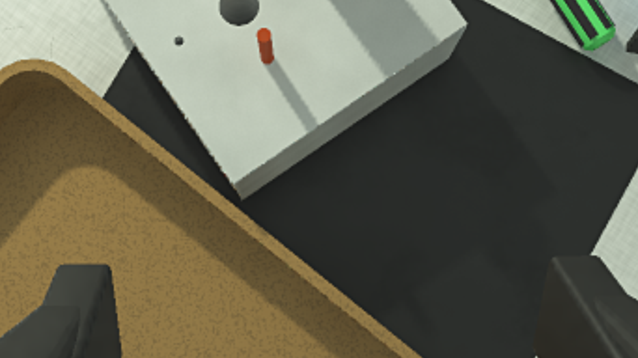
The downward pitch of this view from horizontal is 80°.
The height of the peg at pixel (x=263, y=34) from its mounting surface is 1.3 inches.
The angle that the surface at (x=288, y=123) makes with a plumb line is 90°.
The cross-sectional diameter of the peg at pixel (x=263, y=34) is 0.3 inches.
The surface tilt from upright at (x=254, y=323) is 90°.
